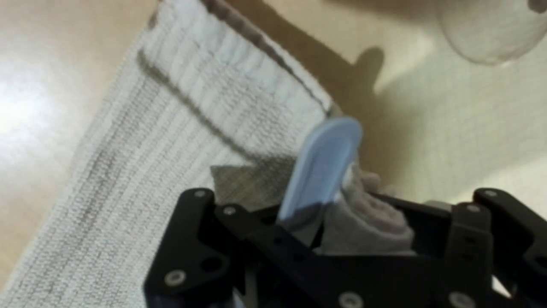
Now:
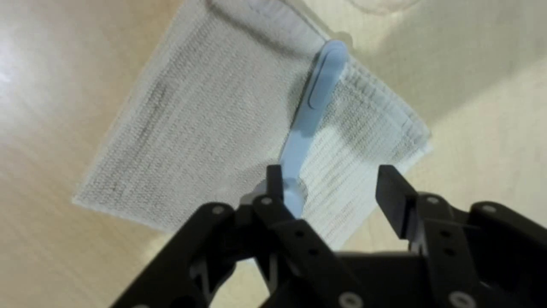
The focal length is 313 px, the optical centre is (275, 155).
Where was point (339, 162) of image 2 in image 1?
hidden
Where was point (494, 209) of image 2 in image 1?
on the gripper
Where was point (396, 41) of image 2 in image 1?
[503, 94]
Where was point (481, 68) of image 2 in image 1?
out of view
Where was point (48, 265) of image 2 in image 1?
out of view
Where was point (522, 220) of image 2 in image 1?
on the gripper
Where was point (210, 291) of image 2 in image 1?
on the gripper
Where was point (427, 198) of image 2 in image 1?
on the gripper
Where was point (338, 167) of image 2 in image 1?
hidden
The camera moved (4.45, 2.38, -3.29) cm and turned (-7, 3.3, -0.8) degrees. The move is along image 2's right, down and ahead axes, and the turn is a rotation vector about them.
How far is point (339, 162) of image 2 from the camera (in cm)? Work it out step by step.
Match in image 1: hidden, so can't triangulate
Estimated depth ≈ 25.8 cm
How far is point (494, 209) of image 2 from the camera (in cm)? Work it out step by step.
Match in image 1: it moves with the camera, so can't triangulate
Estimated depth ≈ 11.8 cm
